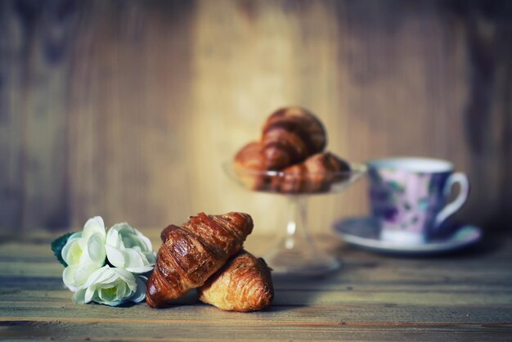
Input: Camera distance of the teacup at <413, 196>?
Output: around 89.3 centimeters
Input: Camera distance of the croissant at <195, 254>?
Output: around 69.8 centimeters
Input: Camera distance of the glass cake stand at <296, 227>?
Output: around 88.6 centimeters
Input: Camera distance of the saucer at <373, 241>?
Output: around 87.3 centimeters
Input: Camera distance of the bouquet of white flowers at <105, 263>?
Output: around 72.7 centimeters
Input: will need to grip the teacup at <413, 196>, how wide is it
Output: around 8.5 centimeters
